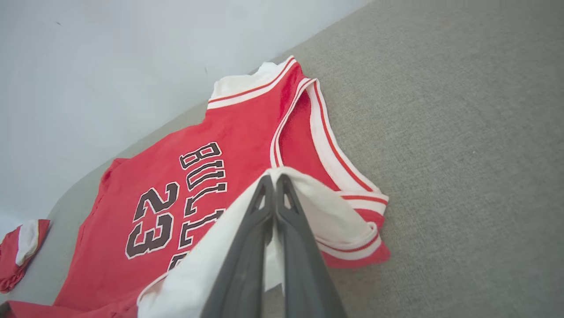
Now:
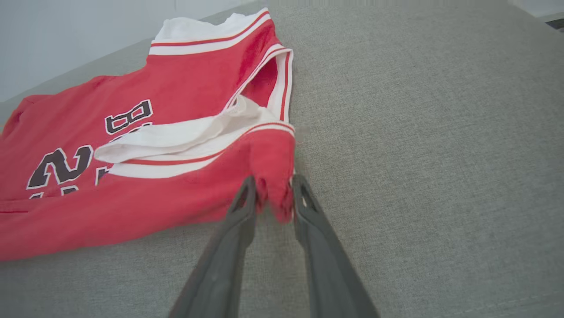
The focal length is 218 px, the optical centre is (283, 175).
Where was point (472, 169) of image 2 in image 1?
out of view
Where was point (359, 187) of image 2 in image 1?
[456, 289]
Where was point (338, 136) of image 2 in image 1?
[416, 226]
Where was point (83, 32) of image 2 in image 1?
[133, 111]
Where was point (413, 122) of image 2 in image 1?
[504, 201]
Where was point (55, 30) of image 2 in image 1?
[110, 113]
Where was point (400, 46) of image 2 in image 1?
[463, 100]
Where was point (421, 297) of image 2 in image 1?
out of view
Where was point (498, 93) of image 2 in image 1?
out of view
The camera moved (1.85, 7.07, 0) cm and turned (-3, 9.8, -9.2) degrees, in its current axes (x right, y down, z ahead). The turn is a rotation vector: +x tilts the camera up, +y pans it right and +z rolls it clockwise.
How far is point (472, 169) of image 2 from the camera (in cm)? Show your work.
Same point in image 1: out of view, so can't triangulate
Depth by eye ≈ 14.0 cm
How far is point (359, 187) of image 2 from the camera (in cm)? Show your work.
Same point in image 1: (456, 289)
Lens distortion: too large to triangulate
Depth by eye ≈ 15.1 cm
